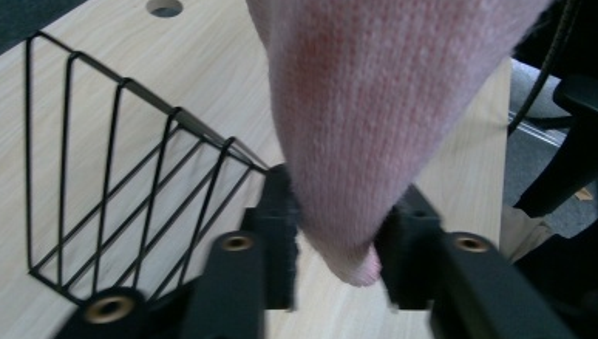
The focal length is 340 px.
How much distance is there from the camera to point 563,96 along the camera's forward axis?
46.4 centimetres

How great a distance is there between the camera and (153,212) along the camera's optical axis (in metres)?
0.32

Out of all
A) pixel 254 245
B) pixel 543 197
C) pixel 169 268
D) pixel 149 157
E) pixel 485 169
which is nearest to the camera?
pixel 254 245

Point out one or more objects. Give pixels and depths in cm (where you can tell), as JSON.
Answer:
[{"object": "black chair", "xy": [586, 138], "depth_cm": 52.2}, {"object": "rack", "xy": [116, 175]}]

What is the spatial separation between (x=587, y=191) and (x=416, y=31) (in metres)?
1.65

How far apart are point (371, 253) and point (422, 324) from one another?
0.871 feet

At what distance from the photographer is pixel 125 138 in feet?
1.18

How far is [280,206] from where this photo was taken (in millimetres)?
82

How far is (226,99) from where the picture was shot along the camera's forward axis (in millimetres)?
410

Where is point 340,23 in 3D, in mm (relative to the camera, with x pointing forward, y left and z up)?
(70, -9, 30)

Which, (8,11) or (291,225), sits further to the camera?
(8,11)

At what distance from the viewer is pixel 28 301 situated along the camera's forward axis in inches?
10.56

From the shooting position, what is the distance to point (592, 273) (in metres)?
0.37

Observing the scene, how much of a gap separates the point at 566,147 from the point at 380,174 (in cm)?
65.2

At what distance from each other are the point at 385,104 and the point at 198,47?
0.43m

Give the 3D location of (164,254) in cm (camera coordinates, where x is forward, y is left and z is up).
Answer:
(30.5, 12.2, -7.7)

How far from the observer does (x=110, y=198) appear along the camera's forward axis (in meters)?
0.32

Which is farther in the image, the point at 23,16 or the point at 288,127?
the point at 23,16
